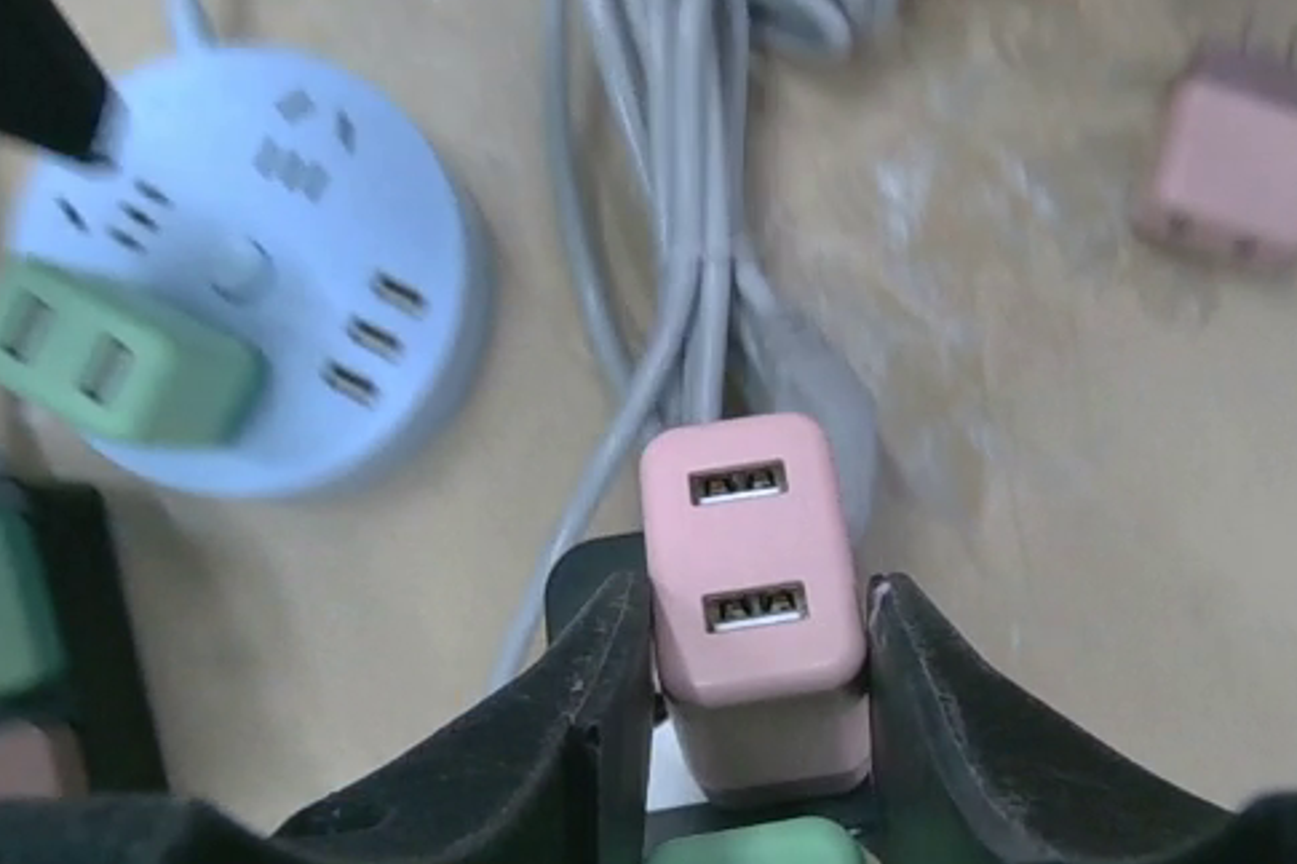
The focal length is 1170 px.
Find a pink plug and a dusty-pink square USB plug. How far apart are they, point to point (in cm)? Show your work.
Pink plug: at (1252, 121), depth ≈ 28.7 cm
Dusty-pink square USB plug: at (758, 640), depth ≈ 13.8 cm
Gap in the image plane ≈ 16.1 cm
Depth gap = 28.7 - 13.8 = 14.9 cm
Total distance = sqrt(gap in the image plane^2 + depth gap^2) = sqrt(16.1^2 + 14.9^2) = 21.9 cm
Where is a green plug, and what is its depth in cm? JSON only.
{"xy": [151, 381], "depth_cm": 22.7}
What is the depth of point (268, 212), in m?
0.276
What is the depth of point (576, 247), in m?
0.303
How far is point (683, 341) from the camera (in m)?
0.270
